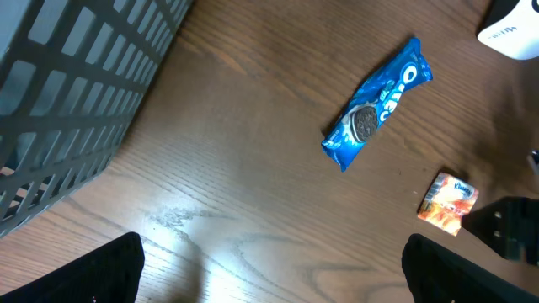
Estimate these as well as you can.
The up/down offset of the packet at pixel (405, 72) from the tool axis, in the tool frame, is 1.2cm up.
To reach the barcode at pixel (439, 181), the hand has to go right.
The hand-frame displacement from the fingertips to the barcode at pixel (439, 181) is 23.9cm right, 13.5cm down and 25.9cm forward.
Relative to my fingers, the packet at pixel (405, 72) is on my right.
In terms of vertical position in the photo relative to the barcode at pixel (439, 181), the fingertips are further down.
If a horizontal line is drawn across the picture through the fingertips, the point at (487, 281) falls below it.
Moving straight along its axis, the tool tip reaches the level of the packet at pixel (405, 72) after 27.6cm.
